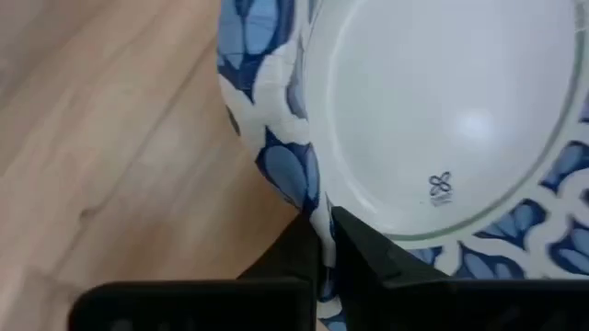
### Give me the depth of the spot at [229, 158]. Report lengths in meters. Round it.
0.12 m

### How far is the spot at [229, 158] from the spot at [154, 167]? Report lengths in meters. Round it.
0.03 m

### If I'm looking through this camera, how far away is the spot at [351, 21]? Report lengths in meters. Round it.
0.11 m

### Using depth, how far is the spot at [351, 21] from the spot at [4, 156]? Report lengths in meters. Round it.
0.14 m

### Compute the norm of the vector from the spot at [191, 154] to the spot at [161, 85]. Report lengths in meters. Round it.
0.03 m

